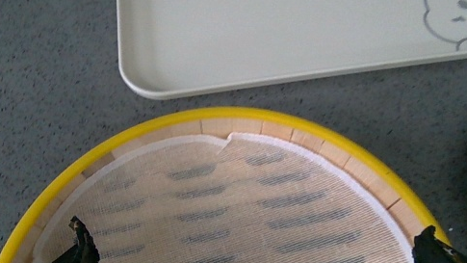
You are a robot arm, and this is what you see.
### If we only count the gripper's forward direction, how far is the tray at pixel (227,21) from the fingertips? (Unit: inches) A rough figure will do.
Roughly 11in

